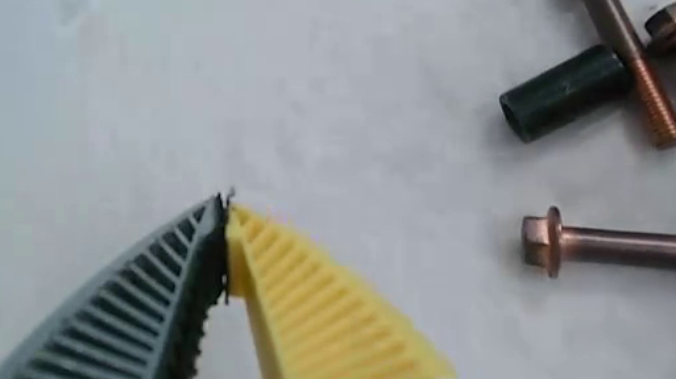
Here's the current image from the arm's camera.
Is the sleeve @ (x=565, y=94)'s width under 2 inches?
yes
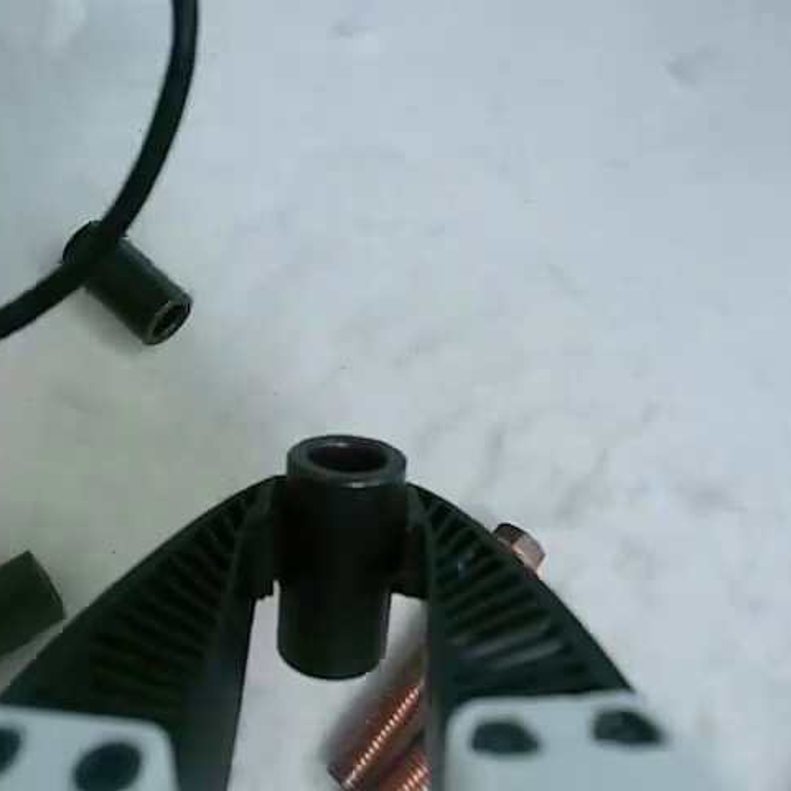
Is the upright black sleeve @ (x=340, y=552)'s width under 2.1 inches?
yes
